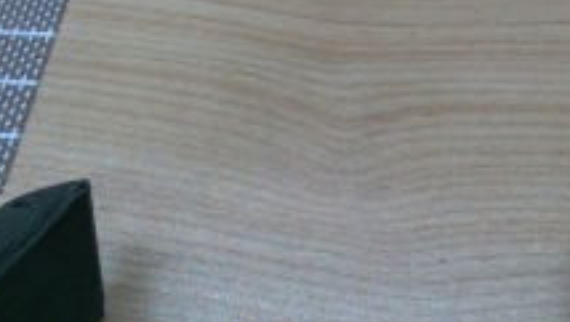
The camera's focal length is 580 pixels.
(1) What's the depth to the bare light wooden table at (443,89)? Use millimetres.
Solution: 117
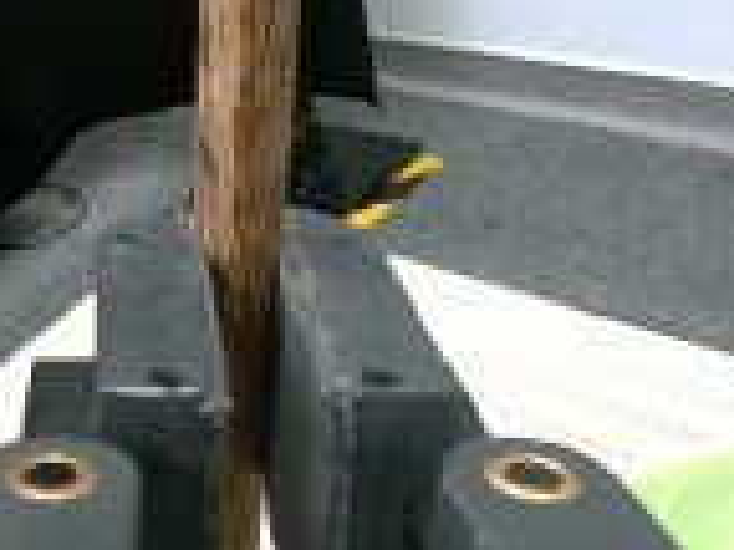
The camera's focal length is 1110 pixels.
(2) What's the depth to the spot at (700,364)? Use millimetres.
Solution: 518
